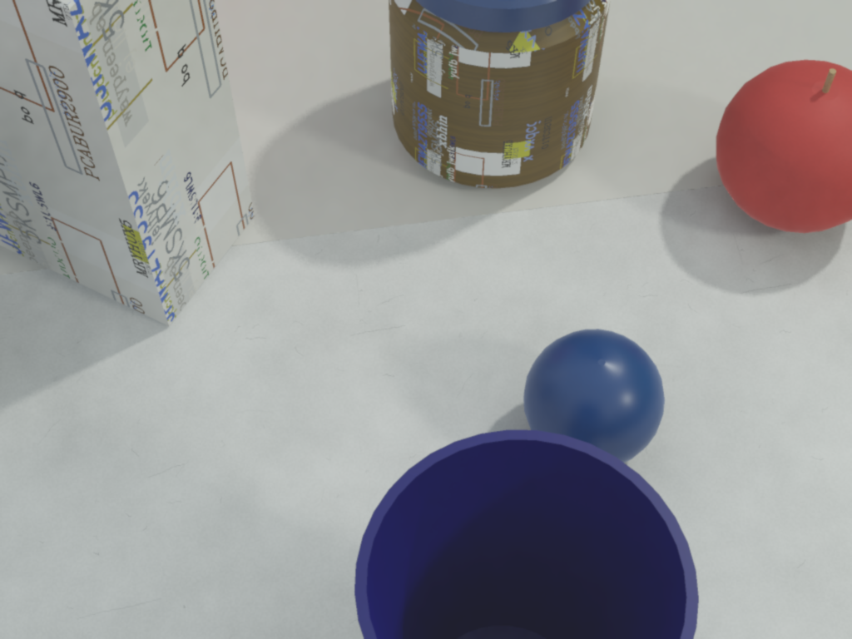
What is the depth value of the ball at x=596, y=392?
16.3 inches

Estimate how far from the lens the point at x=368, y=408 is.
18.2 inches

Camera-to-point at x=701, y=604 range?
16.6 inches

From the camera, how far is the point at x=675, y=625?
12.3 inches

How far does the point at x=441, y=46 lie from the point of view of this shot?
17.9 inches

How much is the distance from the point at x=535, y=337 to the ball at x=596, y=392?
2.8 inches

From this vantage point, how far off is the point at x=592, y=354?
16.5 inches

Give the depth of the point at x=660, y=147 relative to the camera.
21.0 inches

